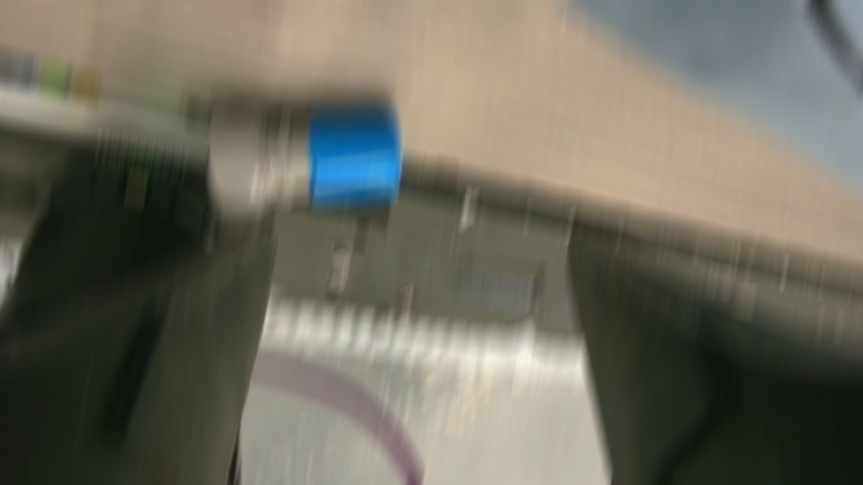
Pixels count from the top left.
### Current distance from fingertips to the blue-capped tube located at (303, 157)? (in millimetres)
Around 74 millimetres.

